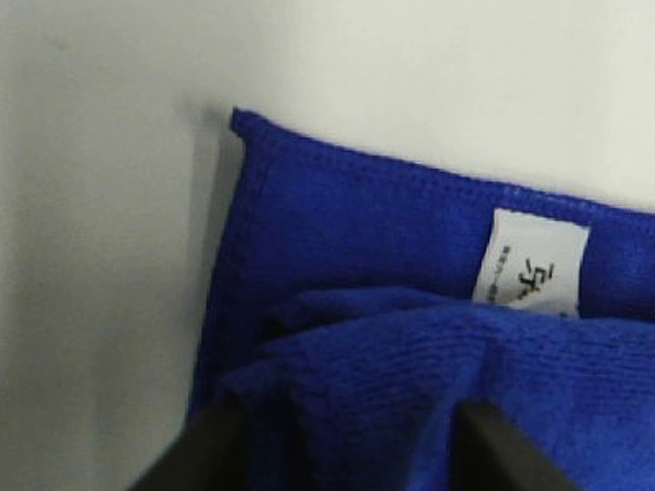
<question>Annotating this image, I draw a line starting at the gripper and ending at the small white tag at x=537, y=262. Does it head right or left? Answer in JSON.</question>
<answer>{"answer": "right"}</answer>
<question>If a vertical line through the gripper splits the frame and I delete the piece holding the small white tag at x=537, y=262, is it the left or right piece that gets deleted? Answer in JSON.</question>
<answer>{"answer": "right"}</answer>
